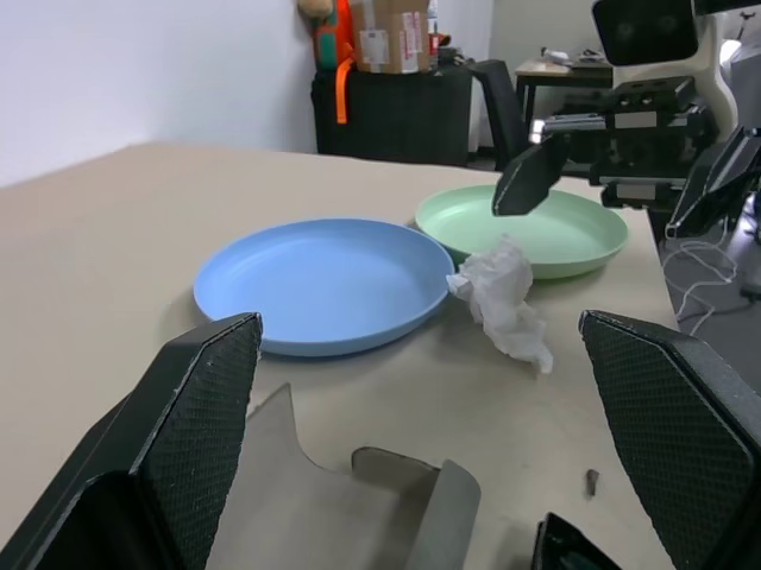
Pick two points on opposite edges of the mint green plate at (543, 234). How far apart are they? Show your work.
Physical size ≈ 18.7 cm
Opposite edges: (418, 225), (625, 240)
Apparent size = √((625 - 418)² + (240 - 225)²) = 208 px
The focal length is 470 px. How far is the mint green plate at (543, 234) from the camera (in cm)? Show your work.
Depth = focal length × physical size / apparent size = 470 × 18.7 / 208 = 42.3 cm
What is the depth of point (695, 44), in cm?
20.7
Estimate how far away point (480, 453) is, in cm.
23.1
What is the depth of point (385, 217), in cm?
50.1
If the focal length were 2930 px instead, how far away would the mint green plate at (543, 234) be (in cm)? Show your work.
Depth = focal length × physical size / apparent size = 2930 × 18.7 / 208 = 263.4 cm
